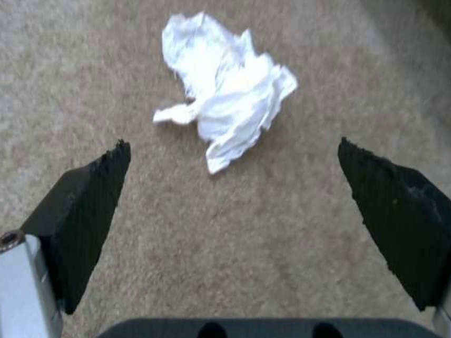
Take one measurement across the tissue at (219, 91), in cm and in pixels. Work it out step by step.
Real size ≈ 10.3 cm
Opposite edges: (162, 41), (261, 129)
Size in the image = sqrt((261 - 162)^2 + (129 - 41)^2) = 132 px
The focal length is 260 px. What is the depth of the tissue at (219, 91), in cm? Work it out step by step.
Distance = focal length * real size / size in the image = 260 * 10.3 / 132 = 20.3 cm
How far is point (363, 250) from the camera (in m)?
0.196
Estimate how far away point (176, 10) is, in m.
0.251
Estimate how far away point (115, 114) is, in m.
0.188
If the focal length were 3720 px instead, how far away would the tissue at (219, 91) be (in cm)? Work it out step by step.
Distance = focal length * real size / size in the image = 3720 * 10.3 / 132 = 290.3 cm
